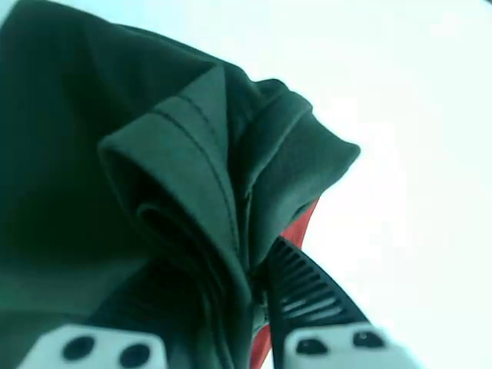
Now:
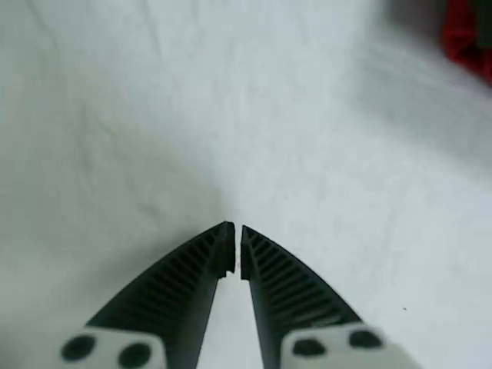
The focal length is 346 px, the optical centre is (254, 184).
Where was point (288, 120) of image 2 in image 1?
out of view
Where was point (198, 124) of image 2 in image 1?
out of view
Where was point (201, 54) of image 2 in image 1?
out of view
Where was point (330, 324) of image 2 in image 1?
on the gripper
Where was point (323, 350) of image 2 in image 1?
on the gripper
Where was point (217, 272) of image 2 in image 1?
on the gripper
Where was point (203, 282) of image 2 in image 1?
on the gripper
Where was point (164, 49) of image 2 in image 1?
out of view
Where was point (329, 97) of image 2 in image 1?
out of view
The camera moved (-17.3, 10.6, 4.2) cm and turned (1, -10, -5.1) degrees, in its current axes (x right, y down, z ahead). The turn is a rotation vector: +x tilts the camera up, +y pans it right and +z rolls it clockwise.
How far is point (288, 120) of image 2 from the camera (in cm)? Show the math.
In image 1: out of view, so can't triangulate
Estimated depth ≈ 13.7 cm
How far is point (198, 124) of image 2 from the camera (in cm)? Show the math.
In image 1: out of view, so can't triangulate
Estimated depth ≈ 13.1 cm
